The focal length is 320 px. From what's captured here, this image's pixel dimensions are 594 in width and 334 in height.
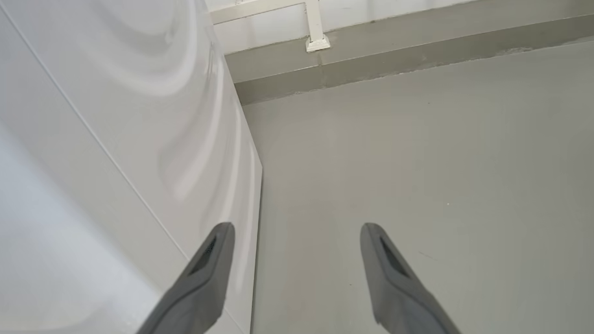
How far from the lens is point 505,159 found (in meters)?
0.61

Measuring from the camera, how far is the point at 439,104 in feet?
2.55

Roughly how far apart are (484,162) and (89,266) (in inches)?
25.58

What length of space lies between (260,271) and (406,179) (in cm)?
32.8

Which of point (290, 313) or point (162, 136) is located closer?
point (162, 136)

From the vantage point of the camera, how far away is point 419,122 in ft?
2.44

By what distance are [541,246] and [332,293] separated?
31.9 centimetres

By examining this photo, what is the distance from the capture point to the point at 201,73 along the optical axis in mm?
421

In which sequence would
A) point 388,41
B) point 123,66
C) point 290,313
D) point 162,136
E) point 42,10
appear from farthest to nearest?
point 388,41 > point 290,313 > point 162,136 > point 123,66 > point 42,10

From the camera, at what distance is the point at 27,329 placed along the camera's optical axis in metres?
0.28

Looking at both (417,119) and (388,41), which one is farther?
(388,41)

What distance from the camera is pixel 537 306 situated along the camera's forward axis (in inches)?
16.21

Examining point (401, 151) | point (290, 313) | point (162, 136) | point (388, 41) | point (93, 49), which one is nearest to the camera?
point (93, 49)

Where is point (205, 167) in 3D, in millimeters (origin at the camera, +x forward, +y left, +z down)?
(383, 111, 1)

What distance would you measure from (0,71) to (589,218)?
0.70 metres

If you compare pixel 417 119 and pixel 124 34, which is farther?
pixel 417 119

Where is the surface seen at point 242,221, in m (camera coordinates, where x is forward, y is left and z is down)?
(0.494, 0.086, 0.087)

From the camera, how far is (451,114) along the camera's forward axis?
2.427ft

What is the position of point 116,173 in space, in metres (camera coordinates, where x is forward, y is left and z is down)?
(0.219, 0.128, 0.005)

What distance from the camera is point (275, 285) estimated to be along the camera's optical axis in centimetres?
51.0

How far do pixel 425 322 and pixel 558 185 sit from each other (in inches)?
24.85

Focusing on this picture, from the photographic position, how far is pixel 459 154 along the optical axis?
0.64 m

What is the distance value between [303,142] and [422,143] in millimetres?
266
